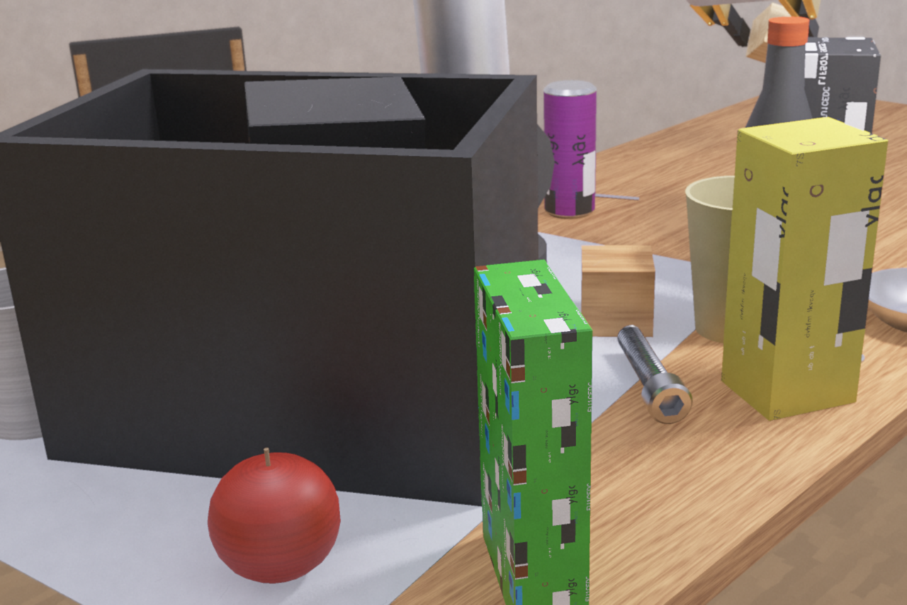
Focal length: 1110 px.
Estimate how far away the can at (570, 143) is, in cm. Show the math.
Physical size ≈ 14.0 cm
Edge pixels: (570, 80), (570, 219)
Apparent size = 219 − 80 = 139 px
Distance = focal length × physical size / apparent size = 1110 × 14.0 / 139 = 111.8 cm
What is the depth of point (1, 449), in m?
0.763
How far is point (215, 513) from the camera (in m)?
0.596
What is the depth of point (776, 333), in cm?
73.2
